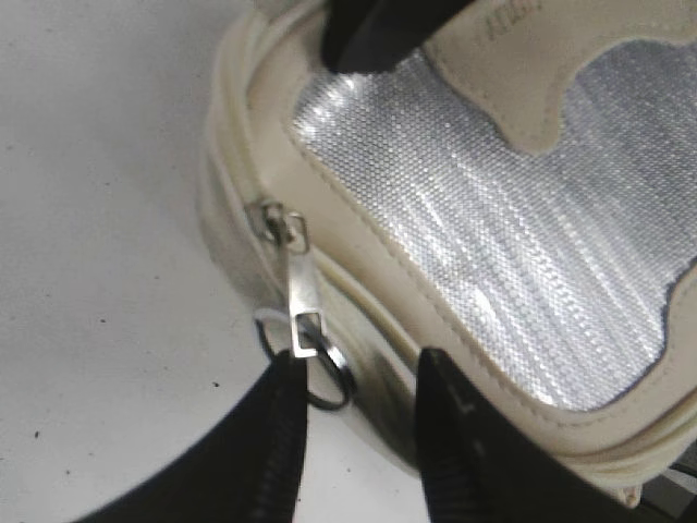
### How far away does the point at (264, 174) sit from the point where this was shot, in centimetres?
Approximately 10.7 cm.

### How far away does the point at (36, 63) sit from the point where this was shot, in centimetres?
Approximately 21.7 cm.

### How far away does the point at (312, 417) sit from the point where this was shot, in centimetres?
Approximately 23.6 cm.

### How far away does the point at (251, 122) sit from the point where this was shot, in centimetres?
Approximately 10.7 cm.

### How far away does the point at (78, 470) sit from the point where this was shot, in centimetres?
Approximately 20.6 cm.

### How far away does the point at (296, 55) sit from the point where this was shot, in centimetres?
Approximately 11.2 cm.

